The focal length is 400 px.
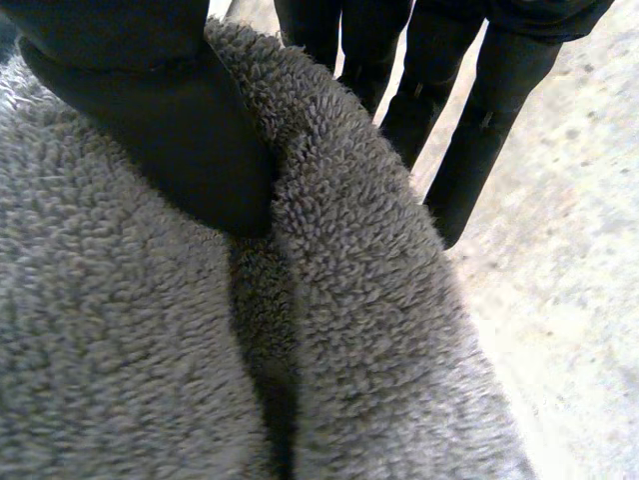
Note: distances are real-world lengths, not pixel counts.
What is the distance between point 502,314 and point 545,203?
0.153 meters

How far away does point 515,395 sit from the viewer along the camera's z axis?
1.664 ft

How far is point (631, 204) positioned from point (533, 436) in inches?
12.07

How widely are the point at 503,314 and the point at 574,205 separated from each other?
0.161 metres

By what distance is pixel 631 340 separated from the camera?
0.444 metres

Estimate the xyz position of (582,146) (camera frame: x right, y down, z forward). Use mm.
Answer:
(323, -109, 472)

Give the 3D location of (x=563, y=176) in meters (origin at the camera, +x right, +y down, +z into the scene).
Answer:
(0.306, -0.074, 0.483)

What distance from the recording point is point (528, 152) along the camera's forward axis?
505 millimetres

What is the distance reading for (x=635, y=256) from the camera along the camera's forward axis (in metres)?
0.443

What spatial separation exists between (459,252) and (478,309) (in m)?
0.081

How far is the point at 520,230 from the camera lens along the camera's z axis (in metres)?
0.509

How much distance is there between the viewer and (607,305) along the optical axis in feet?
1.495

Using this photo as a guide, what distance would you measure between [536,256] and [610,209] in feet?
0.313

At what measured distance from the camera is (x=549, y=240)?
1.607 ft

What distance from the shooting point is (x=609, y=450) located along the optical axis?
0.452 m

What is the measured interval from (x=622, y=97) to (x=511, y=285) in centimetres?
25.4

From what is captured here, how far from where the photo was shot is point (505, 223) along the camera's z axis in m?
0.519

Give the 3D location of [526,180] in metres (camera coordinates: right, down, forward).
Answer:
(0.272, -0.073, 0.505)
